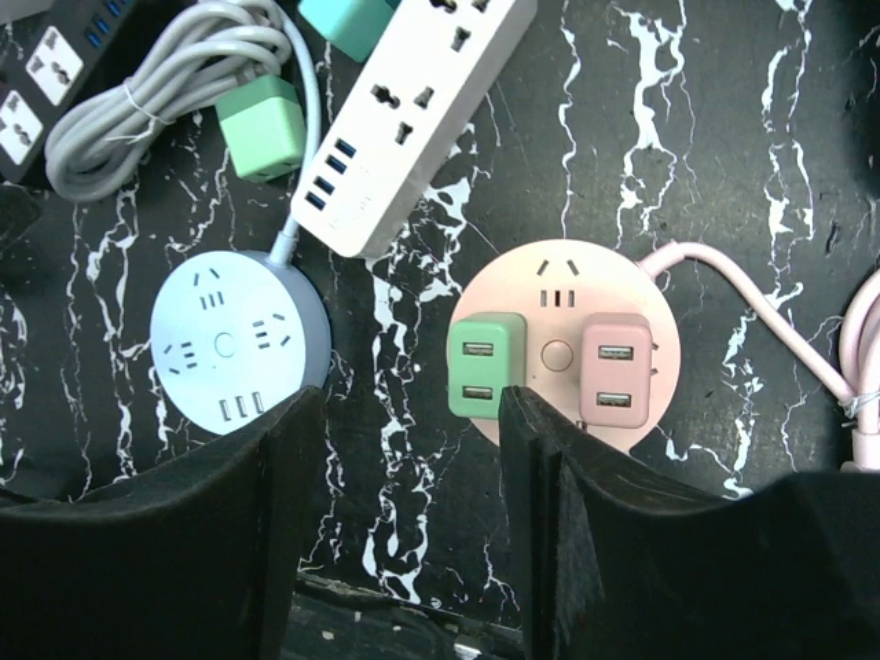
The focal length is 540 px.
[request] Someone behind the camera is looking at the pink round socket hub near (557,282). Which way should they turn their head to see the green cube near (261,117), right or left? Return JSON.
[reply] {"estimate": "left"}
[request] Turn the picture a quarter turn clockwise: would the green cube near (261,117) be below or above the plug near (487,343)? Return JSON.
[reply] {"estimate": "above"}
